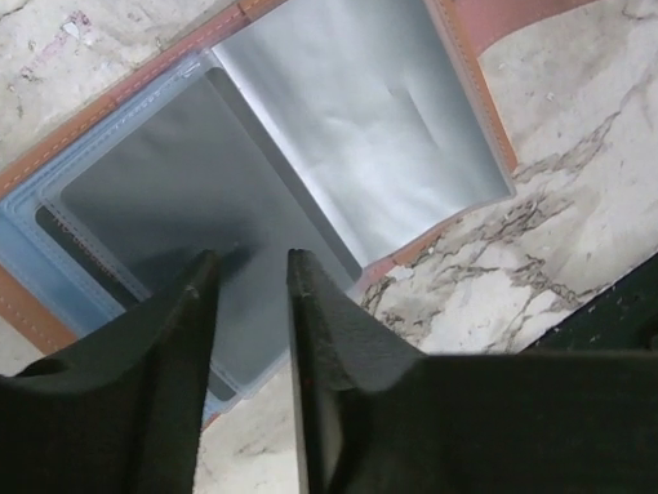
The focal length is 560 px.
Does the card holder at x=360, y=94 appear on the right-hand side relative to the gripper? yes
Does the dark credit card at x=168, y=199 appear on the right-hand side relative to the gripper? no
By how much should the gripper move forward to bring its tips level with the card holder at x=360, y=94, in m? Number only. 0.042
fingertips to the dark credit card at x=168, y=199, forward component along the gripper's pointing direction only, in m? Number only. 0.013
